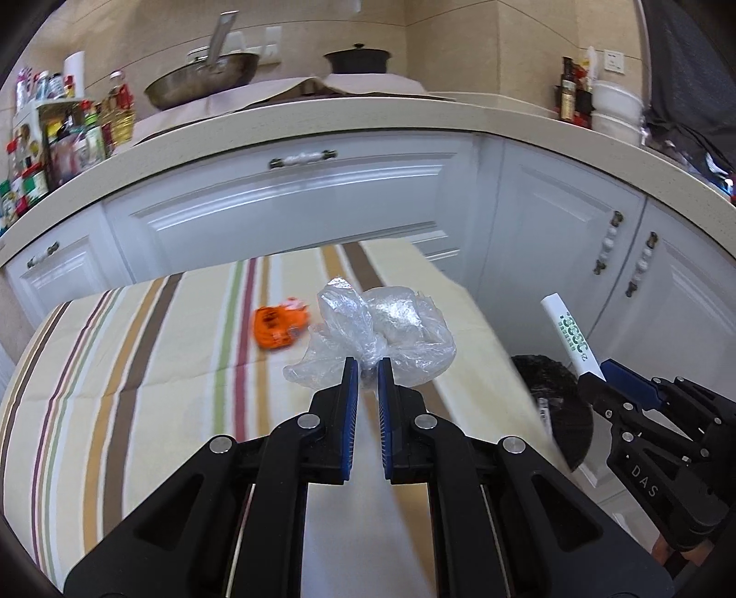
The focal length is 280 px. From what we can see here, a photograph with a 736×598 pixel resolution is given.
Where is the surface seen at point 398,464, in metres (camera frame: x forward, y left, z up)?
(0.065, -0.008, -0.044)

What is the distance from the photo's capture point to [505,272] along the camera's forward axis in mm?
644

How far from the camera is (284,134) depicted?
0.395 m

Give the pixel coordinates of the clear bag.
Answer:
(382, 334)

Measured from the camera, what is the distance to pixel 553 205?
45.1 cm

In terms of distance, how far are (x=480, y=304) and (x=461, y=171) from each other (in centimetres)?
37.8

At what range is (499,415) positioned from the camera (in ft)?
0.643

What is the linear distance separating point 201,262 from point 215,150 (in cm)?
21.9

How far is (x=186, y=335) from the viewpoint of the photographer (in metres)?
0.275

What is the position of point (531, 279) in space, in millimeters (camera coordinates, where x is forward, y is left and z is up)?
(568, -365, 40)

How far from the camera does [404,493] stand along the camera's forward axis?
6.10 inches

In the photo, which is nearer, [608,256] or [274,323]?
[274,323]

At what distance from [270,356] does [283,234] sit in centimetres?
32.9

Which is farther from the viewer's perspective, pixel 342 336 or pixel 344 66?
pixel 344 66

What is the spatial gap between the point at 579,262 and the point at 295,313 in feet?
1.647

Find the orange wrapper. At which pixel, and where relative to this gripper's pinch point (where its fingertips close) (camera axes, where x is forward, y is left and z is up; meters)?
(276, 329), offset (0.119, 0.085, 0.006)

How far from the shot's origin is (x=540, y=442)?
0.171m

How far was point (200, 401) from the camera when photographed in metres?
0.210

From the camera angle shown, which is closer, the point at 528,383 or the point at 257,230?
the point at 257,230
